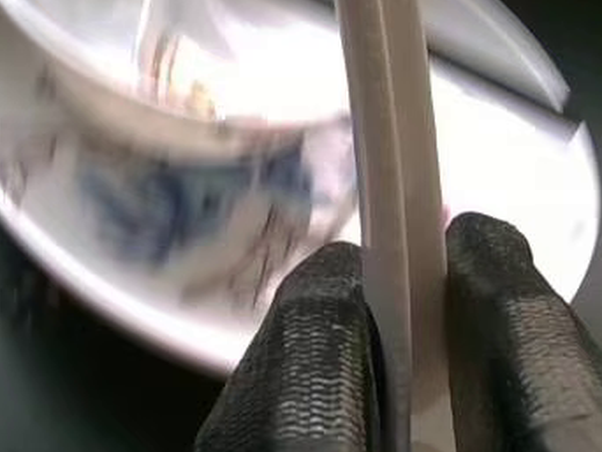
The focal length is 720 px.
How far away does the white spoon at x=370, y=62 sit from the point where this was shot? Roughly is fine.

75 mm

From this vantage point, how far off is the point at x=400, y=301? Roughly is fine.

78 mm

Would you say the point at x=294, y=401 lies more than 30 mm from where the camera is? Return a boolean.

true

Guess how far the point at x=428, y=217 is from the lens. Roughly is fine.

79 mm

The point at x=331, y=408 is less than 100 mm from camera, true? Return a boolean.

true

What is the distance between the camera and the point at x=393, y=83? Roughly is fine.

75 mm

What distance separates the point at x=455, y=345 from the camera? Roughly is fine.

78 mm

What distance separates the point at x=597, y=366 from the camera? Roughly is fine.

64 mm

